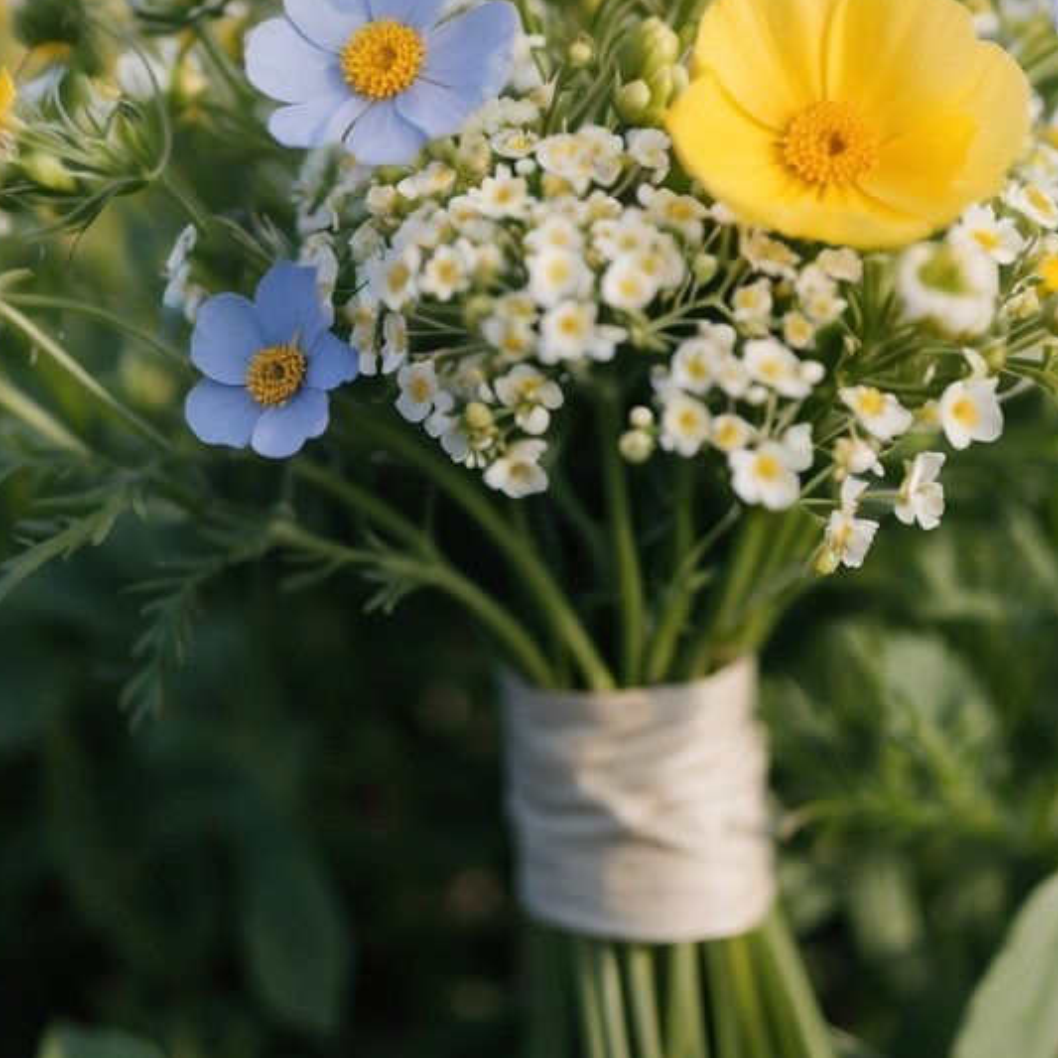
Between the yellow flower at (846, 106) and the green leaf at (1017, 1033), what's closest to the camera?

yellow flower

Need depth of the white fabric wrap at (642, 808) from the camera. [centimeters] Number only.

48.7

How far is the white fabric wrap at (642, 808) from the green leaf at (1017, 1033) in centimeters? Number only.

8.5

